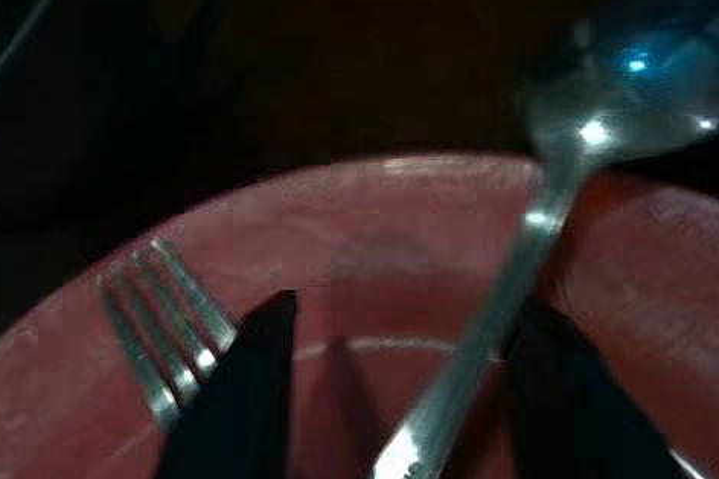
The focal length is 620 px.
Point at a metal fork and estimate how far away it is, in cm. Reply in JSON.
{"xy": [172, 330], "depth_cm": 11.8}
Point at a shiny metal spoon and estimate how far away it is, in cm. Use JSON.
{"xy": [654, 77], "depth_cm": 11.0}
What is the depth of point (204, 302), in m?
0.12
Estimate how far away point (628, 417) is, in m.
0.08
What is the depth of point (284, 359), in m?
0.09
